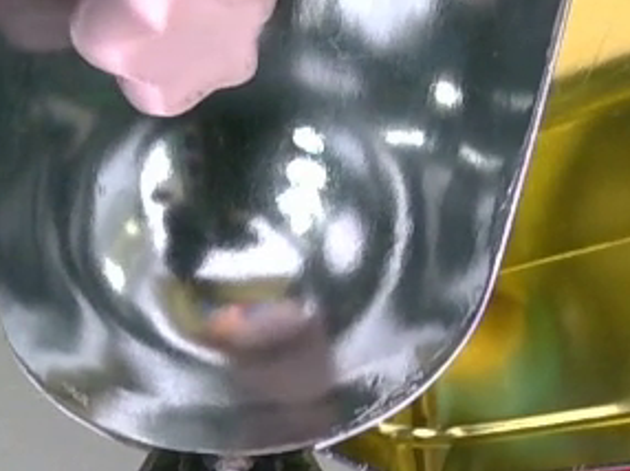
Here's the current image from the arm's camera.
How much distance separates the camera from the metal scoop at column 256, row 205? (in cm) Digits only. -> 10.5
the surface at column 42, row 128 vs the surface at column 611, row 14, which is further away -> surface at column 611, row 14
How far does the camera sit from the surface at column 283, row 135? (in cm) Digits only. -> 10.3
